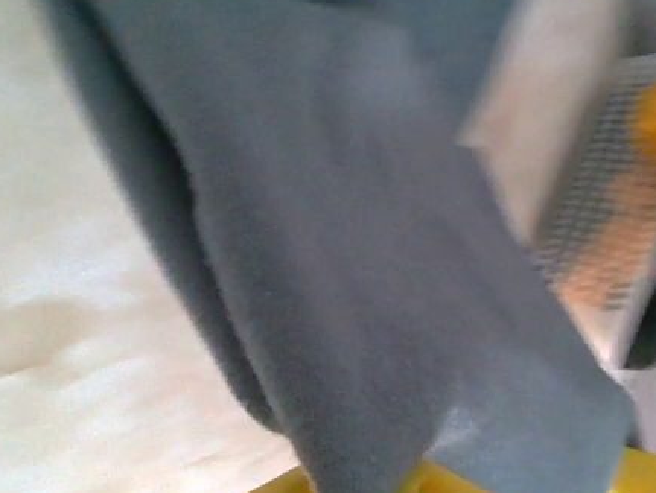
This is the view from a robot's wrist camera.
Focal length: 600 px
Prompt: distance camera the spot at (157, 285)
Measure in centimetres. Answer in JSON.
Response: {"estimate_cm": 21.4}

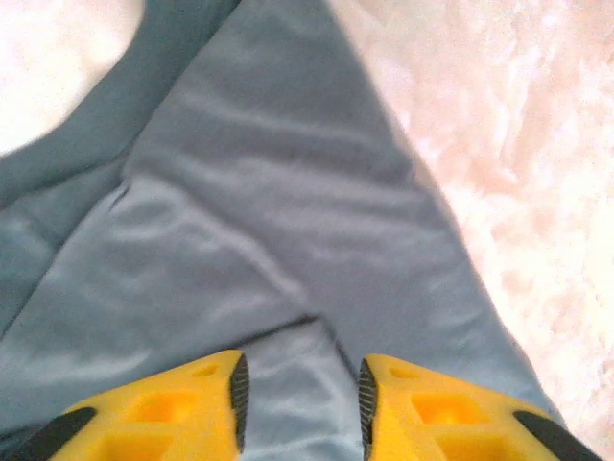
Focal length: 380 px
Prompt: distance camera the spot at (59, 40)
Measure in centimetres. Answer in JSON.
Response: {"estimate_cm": 14.8}

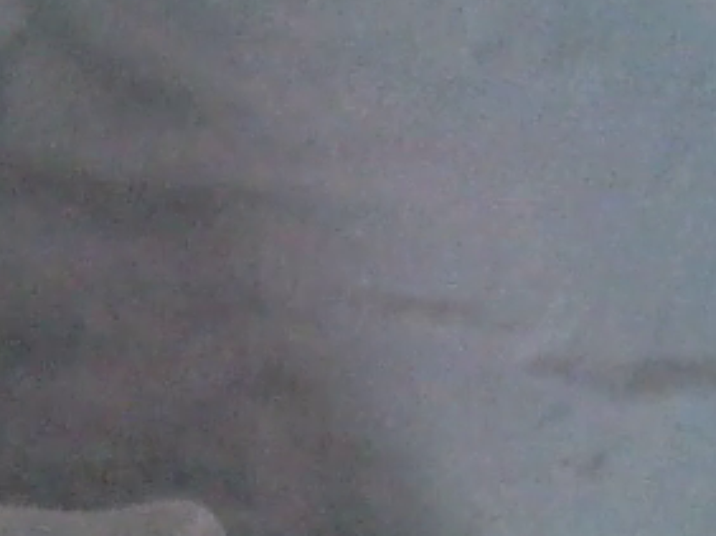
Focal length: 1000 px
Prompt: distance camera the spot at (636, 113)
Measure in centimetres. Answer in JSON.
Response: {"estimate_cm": 30.1}

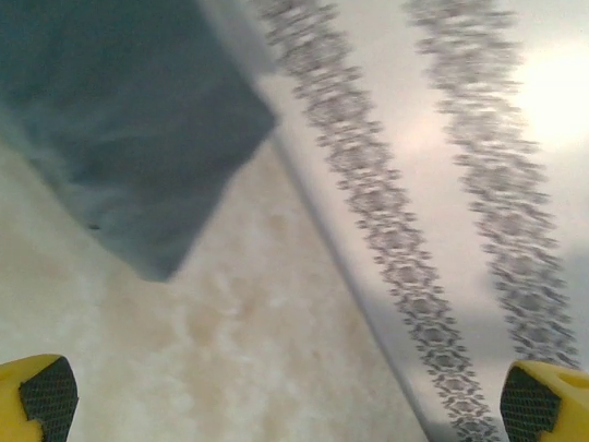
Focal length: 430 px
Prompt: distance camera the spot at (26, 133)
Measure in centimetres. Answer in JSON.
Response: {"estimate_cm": 22.2}

